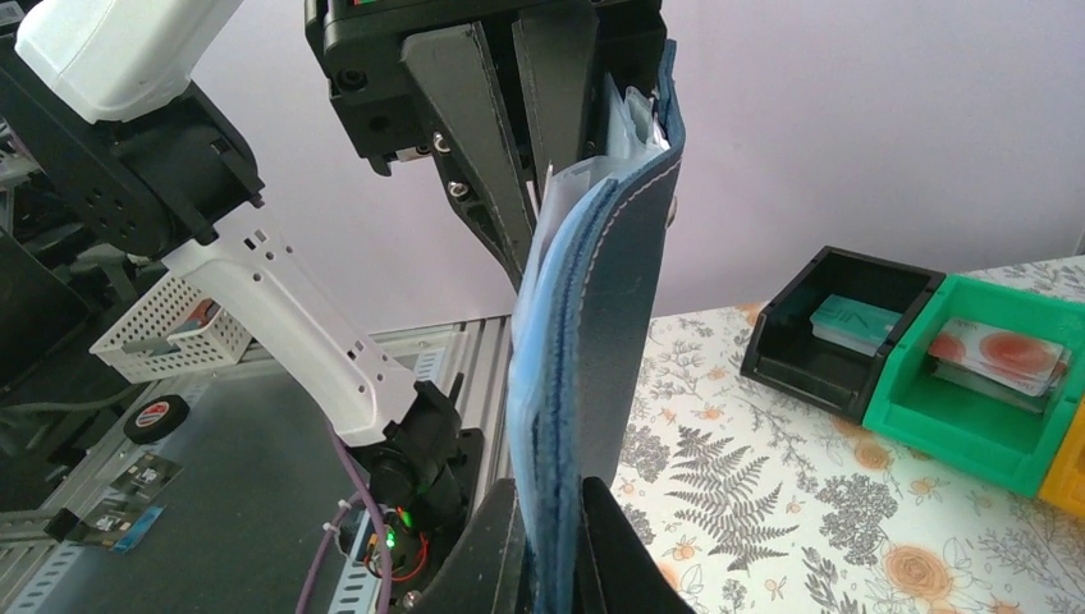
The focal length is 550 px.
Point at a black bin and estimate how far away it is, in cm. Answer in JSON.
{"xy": [833, 326], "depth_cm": 59.6}
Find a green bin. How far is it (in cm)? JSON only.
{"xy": [987, 384], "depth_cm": 49.2}
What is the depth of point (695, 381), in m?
0.607
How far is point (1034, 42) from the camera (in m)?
0.535
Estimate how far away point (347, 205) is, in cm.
69.3
